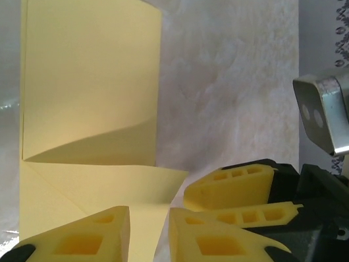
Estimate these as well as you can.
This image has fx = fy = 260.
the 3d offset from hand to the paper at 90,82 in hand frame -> Estimate: 1.4 inches to the left, 1.1 inches up and 3.1 inches forward.
